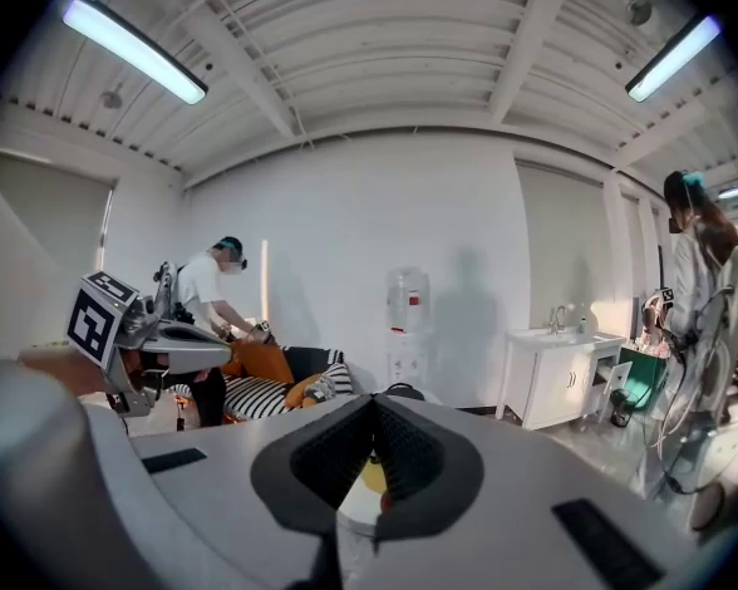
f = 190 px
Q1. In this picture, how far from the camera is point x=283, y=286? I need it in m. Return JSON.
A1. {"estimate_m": 1.687}

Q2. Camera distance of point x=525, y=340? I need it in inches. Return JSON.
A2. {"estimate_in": 42.8}

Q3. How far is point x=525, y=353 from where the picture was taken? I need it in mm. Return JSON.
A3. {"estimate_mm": 1085}

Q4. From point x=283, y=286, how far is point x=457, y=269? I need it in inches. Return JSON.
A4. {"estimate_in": 60.6}

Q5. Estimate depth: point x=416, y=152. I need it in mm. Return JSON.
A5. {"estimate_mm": 1481}

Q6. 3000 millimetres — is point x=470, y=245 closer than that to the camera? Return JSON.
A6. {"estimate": true}

